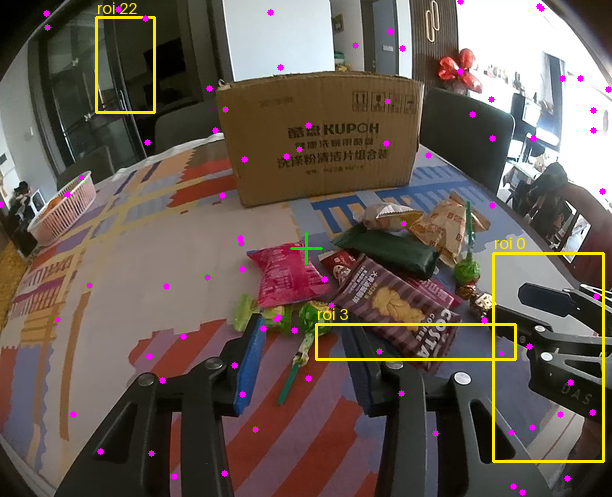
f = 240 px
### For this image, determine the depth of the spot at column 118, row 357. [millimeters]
Roughly 152 mm.

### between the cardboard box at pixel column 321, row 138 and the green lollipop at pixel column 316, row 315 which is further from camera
I'd go with the cardboard box.

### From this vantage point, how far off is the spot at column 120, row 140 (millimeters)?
The spot at column 120, row 140 sits about 1109 mm away.

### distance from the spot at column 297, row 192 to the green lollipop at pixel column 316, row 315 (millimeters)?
174 mm

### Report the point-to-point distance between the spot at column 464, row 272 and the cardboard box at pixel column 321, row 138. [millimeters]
Somewhere around 195 mm.

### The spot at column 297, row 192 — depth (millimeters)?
Somewhere near 277 mm.

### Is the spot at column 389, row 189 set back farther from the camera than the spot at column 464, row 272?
Yep.

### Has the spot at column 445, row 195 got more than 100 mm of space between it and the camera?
Yep.

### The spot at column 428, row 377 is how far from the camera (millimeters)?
71 mm from the camera.

